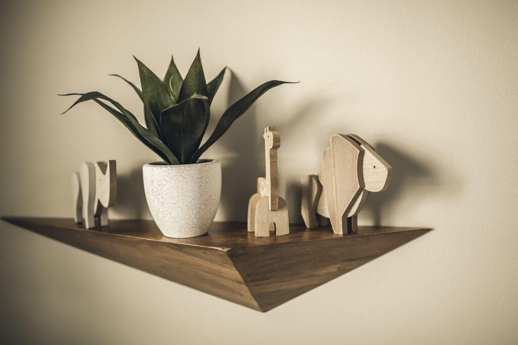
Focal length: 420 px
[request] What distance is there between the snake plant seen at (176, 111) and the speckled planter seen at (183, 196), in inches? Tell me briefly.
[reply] Straight line: 4.6 inches.
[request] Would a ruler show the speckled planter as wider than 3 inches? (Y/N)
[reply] Y
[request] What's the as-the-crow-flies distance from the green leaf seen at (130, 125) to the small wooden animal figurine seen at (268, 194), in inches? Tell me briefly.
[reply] approx 8.8 inches
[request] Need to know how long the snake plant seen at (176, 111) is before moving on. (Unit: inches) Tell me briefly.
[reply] It's 12.6 inches long.
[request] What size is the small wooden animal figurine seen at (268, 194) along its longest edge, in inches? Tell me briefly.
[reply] It measures roughly 5.9 inches.
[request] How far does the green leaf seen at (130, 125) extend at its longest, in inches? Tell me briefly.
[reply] Around 7.4 inches long.
